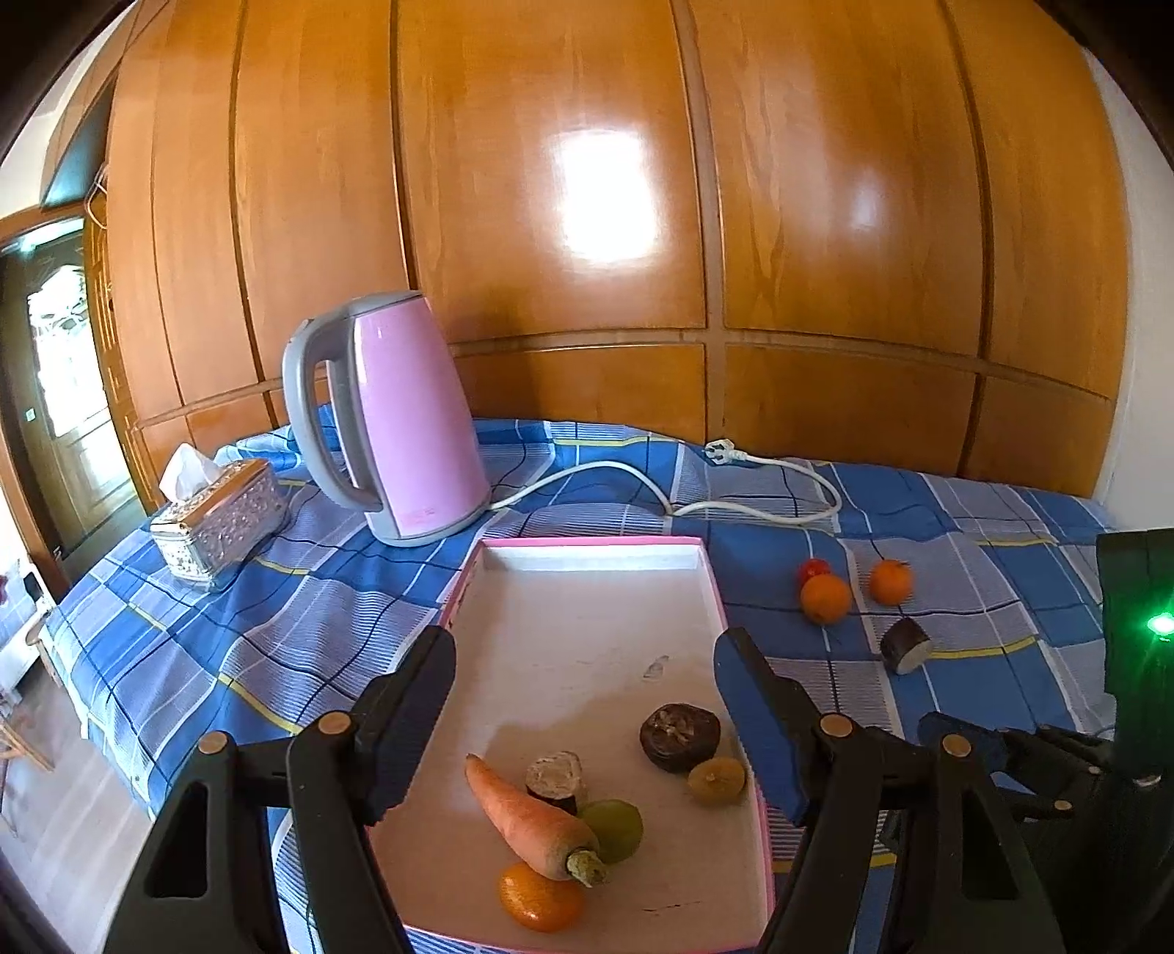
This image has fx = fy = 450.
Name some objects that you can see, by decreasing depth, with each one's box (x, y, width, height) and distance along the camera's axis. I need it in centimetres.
- white power cord: [489, 440, 353, 86]; 52.5 cm
- pink electric kettle: [282, 291, 208, 256]; 37.2 cm
- silver tissue box: [150, 459, 138, 131]; 36.1 cm
- white shallow box: [372, 537, 401, 417]; 29.8 cm
- dark purple vegetable chunk: [525, 751, 61, 64]; 18.7 cm
- green lime: [578, 799, 65, 65]; 16.2 cm
- orange carrot: [464, 754, 143, 133]; 13.6 cm

